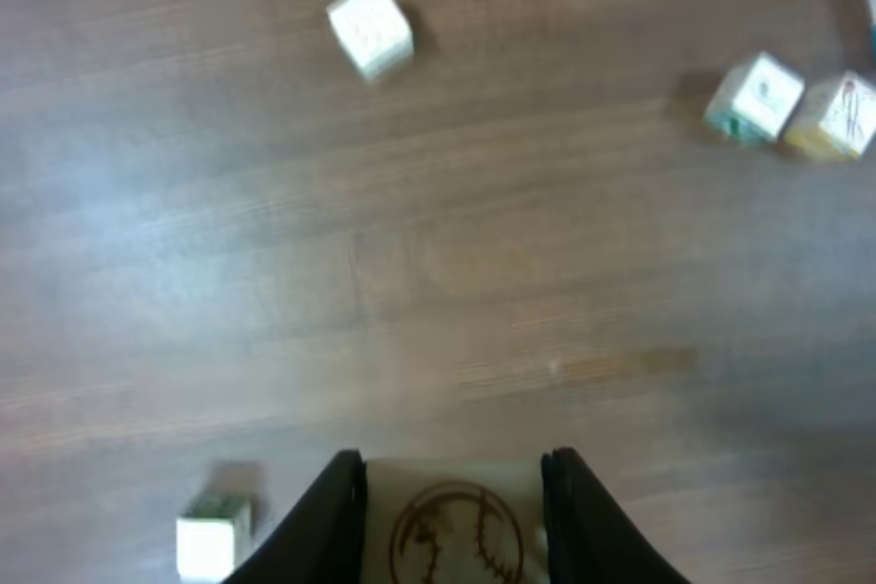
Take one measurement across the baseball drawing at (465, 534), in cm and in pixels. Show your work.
True size ~ 2.0 cm
Edge pixels: (391, 534), (521, 534)
Size in the image = 521 - 391 = 130 px
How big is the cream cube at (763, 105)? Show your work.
True size ~ 3.6 cm
Edge pixels: (725, 81), (786, 119)
Size in the image = sqrt((786 - 725)**2 + (119 - 81)**2) = 72 px
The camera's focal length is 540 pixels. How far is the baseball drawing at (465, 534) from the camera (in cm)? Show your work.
Depth = focal length * true size / size in the image = 540 * 2.0 / 130 = 8.3 cm
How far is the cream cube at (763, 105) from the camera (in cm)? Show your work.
Depth = focal length * true size / size in the image = 540 * 3.6 / 72 = 27.0 cm
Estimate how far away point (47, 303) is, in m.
0.29
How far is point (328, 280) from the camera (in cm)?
30.1
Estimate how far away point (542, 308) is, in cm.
30.9
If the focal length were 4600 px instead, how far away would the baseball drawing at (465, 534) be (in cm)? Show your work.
Depth = focal length * true size / size in the image = 4600 * 2.0 / 130 = 70.8 cm
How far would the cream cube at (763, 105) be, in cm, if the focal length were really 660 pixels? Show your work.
Depth = focal length * true size / size in the image = 660 * 3.6 / 72 = 33.0 cm
